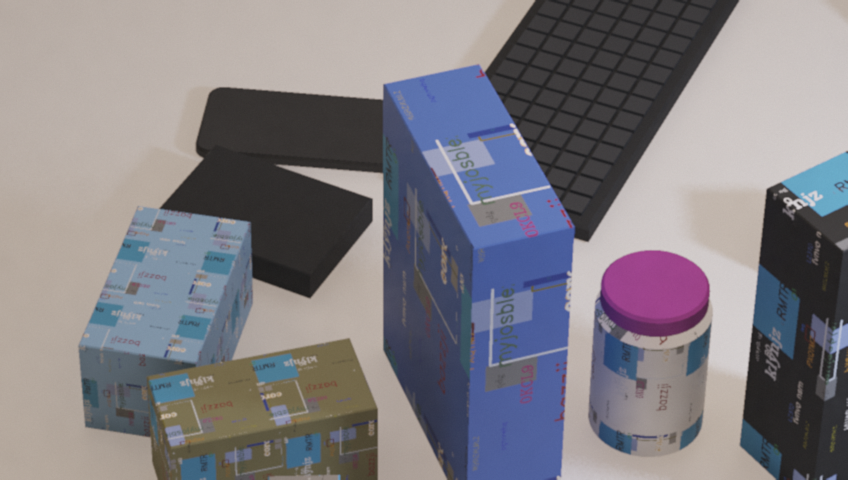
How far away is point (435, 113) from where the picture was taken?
6.142ft

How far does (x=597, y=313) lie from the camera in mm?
1920

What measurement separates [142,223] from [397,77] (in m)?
0.297

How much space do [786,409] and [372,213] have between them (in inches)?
13.81

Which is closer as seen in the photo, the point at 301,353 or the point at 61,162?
the point at 301,353

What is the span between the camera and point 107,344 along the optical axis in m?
1.935

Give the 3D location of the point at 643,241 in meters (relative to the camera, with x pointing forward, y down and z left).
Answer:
(2.118, 0.001, -0.146)

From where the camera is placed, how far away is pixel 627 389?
192.5 cm

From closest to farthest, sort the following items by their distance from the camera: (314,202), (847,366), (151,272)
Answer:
(847,366) < (151,272) < (314,202)

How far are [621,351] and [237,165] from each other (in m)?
0.355

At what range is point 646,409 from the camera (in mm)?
1932

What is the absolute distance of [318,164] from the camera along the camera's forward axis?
2.168m

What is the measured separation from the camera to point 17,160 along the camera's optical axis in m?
2.175

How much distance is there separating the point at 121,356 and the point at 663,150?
1.481 ft

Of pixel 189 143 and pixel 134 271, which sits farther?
pixel 189 143

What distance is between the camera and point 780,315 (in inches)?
73.85

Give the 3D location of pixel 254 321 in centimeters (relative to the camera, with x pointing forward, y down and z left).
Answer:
(205.6, 5.2, 10.9)
